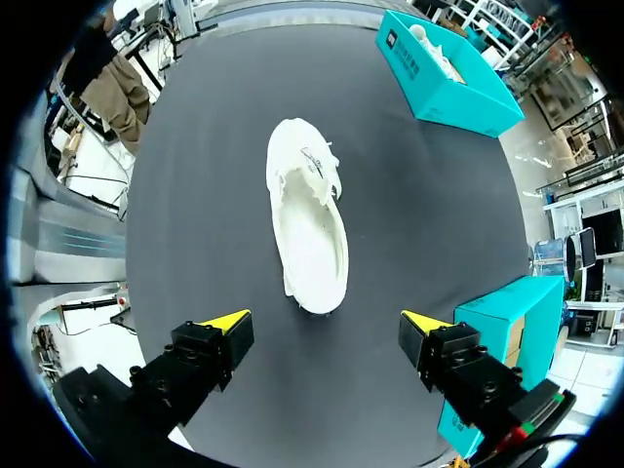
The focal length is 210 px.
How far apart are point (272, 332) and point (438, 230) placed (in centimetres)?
33.4

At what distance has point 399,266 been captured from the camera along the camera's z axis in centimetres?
32.1

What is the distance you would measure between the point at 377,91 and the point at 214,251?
0.47 meters

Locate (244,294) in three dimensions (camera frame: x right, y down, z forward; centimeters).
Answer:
(-13.0, 8.6, 29.4)

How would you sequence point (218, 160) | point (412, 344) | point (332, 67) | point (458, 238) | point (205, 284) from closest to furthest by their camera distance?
1. point (412, 344)
2. point (205, 284)
3. point (218, 160)
4. point (458, 238)
5. point (332, 67)

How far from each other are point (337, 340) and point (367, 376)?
0.09 m

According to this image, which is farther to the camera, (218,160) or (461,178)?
(461,178)

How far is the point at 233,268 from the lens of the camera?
0.30 metres

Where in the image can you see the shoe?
(310, 229)

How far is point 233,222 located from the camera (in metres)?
0.30

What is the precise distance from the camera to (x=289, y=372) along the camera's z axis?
0.29 metres

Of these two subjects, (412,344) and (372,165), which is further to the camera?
(372,165)

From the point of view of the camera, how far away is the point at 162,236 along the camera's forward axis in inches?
11.35

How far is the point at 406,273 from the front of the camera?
1.051 ft

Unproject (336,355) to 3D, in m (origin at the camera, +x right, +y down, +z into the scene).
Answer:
(0.016, 0.188, 0.296)

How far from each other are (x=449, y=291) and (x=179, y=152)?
0.59 meters

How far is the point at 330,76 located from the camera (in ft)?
1.17

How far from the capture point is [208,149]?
314mm
